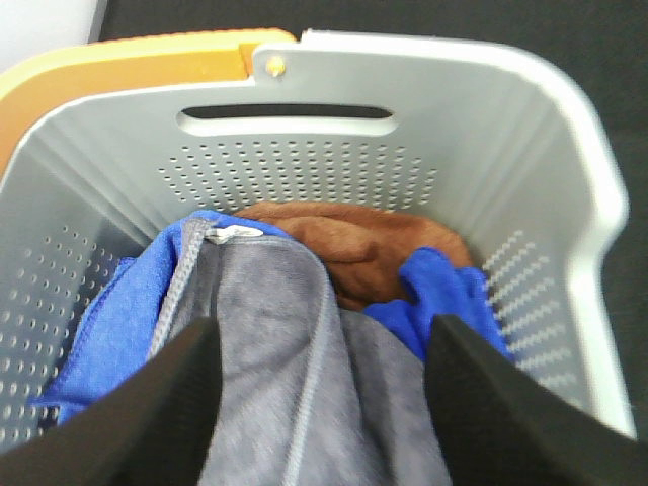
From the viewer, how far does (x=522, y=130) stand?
214mm

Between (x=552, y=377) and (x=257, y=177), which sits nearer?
(x=552, y=377)

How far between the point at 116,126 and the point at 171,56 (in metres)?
0.062

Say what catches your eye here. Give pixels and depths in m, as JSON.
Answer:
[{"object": "grey basket", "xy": [486, 132], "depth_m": 0.232}, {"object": "blue cloth", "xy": [110, 313], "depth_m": 0.264}, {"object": "brown cloth", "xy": [355, 237], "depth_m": 0.304}, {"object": "towel", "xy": [265, 303], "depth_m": 0.272}]

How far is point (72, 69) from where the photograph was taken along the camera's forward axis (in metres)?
0.202

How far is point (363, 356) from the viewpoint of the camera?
255 mm

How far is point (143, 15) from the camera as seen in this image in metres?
0.458

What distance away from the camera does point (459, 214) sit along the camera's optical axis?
30.4cm

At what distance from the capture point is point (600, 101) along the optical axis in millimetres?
388

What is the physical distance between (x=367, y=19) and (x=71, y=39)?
0.875 ft

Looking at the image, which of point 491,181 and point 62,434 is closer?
point 62,434

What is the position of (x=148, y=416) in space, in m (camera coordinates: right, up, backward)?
(-0.026, -0.029, -0.076)

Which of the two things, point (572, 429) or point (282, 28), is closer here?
point (572, 429)

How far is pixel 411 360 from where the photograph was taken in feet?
0.816

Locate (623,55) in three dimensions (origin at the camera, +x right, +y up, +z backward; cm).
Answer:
(23.7, 13.1, -39.7)

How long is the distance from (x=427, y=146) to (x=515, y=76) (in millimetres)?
66

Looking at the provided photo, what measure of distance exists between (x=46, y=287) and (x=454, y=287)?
0.691 ft

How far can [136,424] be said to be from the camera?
2.89 inches
